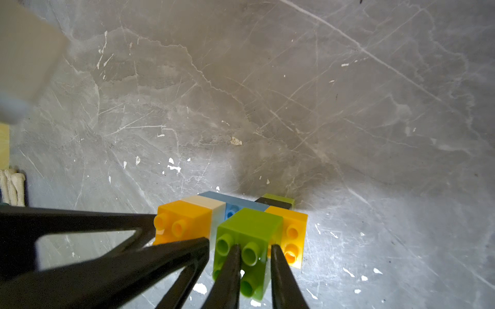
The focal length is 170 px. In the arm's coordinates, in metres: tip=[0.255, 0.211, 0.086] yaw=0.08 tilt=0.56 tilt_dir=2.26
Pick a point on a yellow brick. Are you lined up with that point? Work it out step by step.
Yellow brick: pixel (183, 220)
Where the gripper would land: (255, 253)
Error right in the picture: about -0.041 m
Error up in the picture: about 0.015 m
Picture right, in the arm's axes = (cos(yaw), sin(yaw)) = (cos(0.08), sin(0.08)) = (0.997, 0.080)
Picture up, in the arm's axes = (-sin(yaw), cos(yaw)) = (-0.080, 0.997)
Move = error right * picture right + error up * picture up = -0.041 * (0.997, 0.080) + 0.015 * (-0.080, 0.997) = (-0.042, 0.012) m
Goal = tip + move = (0.255, 0.211) + (-0.042, 0.012) = (0.213, 0.223) m
Distance to move = sqrt((-0.042)^2 + 0.012^2) = 0.044 m
Lined up (within 0.02 m)? 0.044 >= 0.02, so no
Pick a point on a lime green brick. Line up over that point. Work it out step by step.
Lime green brick: pixel (251, 229)
Where the gripper would land: (255, 253)
Error right in the picture: about 0.000 m
Error up in the picture: about 0.015 m
Picture right, in the arm's axes = (cos(yaw), sin(yaw)) = (cos(0.08), sin(0.08)) = (0.997, 0.080)
Picture up, in the arm's axes = (-sin(yaw), cos(yaw)) = (-0.080, 0.997)
Move = error right * picture right + error up * picture up = 0.000 * (0.997, 0.080) + 0.015 * (-0.080, 0.997) = (-0.001, 0.015) m
Goal = tip + move = (0.255, 0.211) + (-0.001, 0.015) = (0.254, 0.226) m
Distance to move = sqrt((-0.001)^2 + 0.015^2) = 0.015 m
Lined up to begin with (within 0.02 m)? 0.015 < 0.02, so yes
